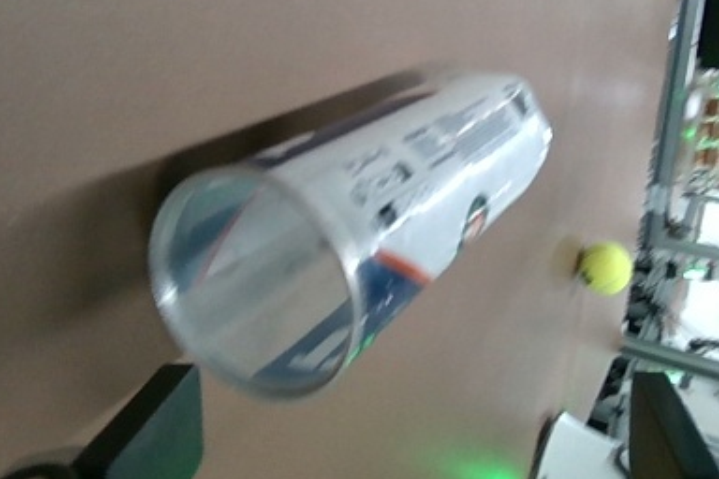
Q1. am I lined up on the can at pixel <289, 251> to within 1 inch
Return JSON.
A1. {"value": false}

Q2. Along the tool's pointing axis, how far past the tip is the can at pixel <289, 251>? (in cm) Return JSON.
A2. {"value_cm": 7.9}

